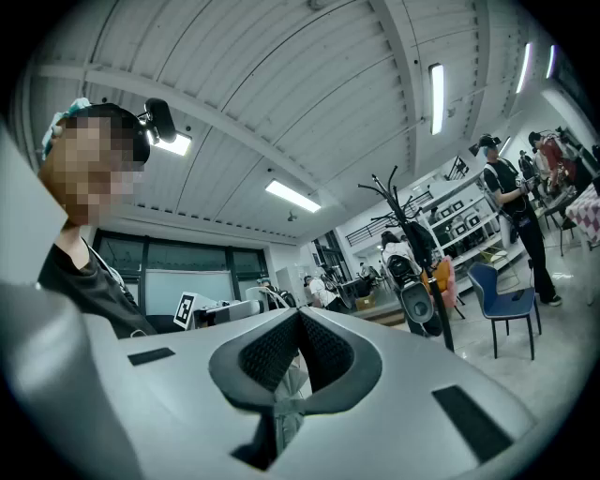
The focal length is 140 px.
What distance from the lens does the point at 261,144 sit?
4.451ft

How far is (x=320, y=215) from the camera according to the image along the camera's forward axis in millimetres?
3540

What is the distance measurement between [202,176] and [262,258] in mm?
2438

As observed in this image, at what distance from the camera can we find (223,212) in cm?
239.2

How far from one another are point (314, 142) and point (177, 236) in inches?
108.52

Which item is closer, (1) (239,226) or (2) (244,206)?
(2) (244,206)

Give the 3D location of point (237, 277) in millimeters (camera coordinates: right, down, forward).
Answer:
(-1327, 856, 2863)

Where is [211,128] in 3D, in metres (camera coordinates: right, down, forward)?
(-0.915, -1.145, 1.118)

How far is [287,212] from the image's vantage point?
9.961 ft

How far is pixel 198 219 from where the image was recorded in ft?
7.541

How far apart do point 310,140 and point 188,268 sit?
2.937 metres

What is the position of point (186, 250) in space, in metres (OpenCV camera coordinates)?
(-2.181, 0.240, 2.308)

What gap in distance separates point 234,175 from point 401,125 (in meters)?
2.656

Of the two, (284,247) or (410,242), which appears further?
(284,247)

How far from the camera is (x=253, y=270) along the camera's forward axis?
3291 millimetres

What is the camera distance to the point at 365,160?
2193mm

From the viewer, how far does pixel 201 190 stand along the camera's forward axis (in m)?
1.786

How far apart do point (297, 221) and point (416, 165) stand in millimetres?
3003

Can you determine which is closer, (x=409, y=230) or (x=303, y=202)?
(x=409, y=230)

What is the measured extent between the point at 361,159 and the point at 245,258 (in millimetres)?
3202

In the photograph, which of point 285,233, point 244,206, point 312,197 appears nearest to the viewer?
point 244,206

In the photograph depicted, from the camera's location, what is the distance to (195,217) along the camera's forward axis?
7.349 ft

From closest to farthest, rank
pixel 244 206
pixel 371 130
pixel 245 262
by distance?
1. pixel 371 130
2. pixel 244 206
3. pixel 245 262
